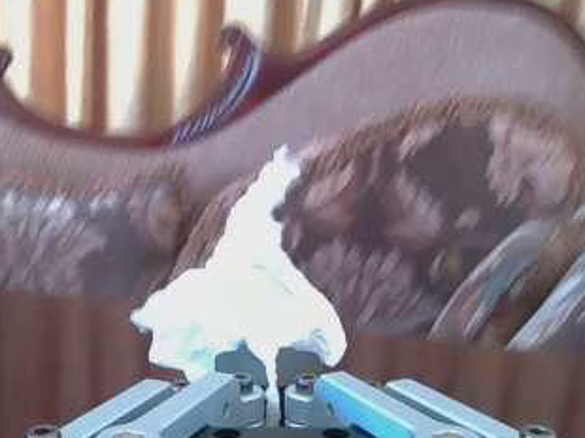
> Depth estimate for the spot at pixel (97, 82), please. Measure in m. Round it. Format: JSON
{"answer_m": 2.2}
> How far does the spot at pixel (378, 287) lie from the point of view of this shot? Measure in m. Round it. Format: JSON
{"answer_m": 1.3}
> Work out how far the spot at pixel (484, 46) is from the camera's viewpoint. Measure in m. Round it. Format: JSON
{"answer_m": 1.5}
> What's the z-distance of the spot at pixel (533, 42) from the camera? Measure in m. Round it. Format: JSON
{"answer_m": 1.5}
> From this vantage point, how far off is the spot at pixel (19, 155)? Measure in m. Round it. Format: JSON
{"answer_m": 1.6}
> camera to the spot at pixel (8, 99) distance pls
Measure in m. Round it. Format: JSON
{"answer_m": 1.7}
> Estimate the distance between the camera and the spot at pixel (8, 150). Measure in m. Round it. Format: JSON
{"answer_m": 1.6}
